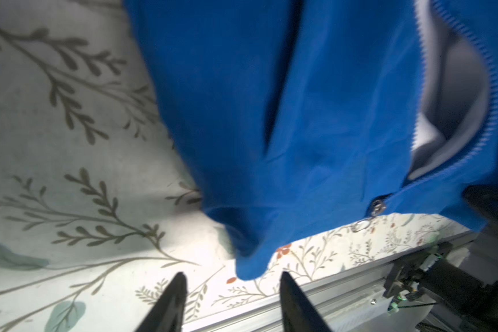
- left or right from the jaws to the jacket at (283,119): right
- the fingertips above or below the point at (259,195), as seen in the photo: below
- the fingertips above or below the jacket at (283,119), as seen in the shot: below
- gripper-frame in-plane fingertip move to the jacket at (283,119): 0.02 m to the right, then 0.07 m up
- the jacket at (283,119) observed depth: 0.07 m
